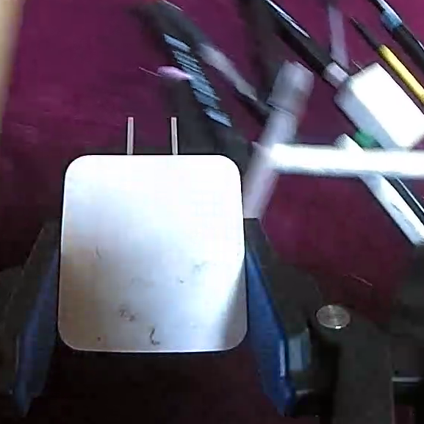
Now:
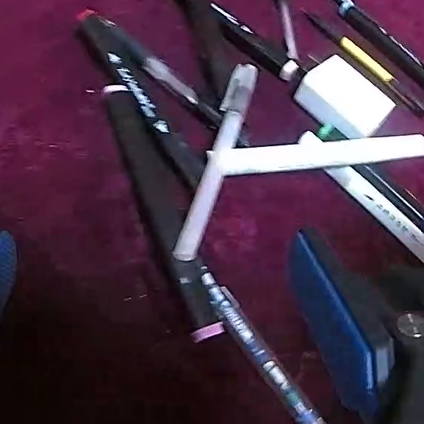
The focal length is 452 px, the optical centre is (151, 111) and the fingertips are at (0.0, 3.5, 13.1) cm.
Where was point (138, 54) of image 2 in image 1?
[194, 39]
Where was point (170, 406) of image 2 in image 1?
[196, 389]
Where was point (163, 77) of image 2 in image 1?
[217, 65]
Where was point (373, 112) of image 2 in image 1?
[409, 128]
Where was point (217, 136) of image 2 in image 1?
[264, 130]
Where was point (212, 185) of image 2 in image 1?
[261, 179]
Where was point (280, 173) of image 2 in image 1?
[324, 176]
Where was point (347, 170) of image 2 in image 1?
[379, 179]
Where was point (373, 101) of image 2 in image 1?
[410, 115]
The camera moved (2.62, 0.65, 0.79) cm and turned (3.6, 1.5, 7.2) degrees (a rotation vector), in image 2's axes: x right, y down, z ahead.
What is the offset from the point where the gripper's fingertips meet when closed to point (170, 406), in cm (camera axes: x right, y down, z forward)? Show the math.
Same point in image 1: (196, 389)
Lens distortion: too large to triangulate
Estimated depth ~ 16.2 cm
Right of the camera ~ 0.8 cm
Down from the camera ~ 12.5 cm
From the fingertips = (right, down, depth) - fingertips = (0.8, 12.5, 16.2) - (0.0, 3.5, 13.1) = (0.8, 9.0, 3.1) cm
Would closing now pinch that exact spot? no
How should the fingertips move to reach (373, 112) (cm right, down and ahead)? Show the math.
Same point in image 1: (409, 128)
Lens distortion: too large to triangulate
Estimated depth ~ 27.4 cm
Right of the camera ~ 14.7 cm
Down from the camera ~ 0.1 cm
From the fingertips = (right, down, depth) - fingertips = (14.7, 0.1, 27.4) - (0.0, 3.5, 13.1) = (14.7, -3.4, 14.3) cm
Would closing now pinch that exact spot? no
